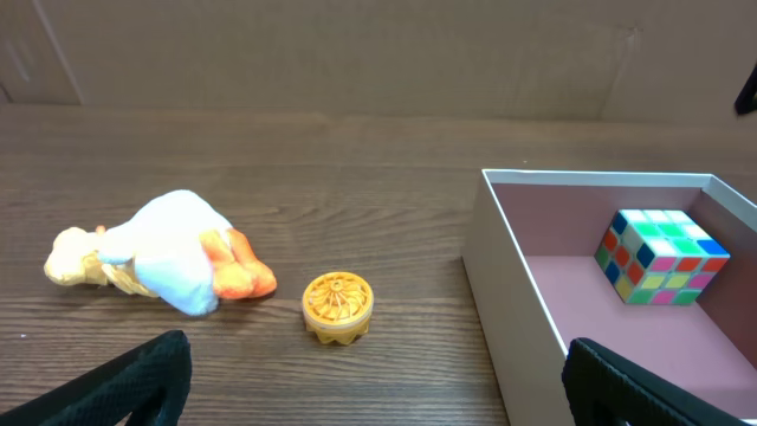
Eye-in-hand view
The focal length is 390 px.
[request] How much reach is still needed along the approach axis to get level with the multicoloured cube? No need to be exact. Don't use digits.
[reply] Seventeen centimetres
[request] Left or right of the claw is the multicoloured cube?
[reply] Right
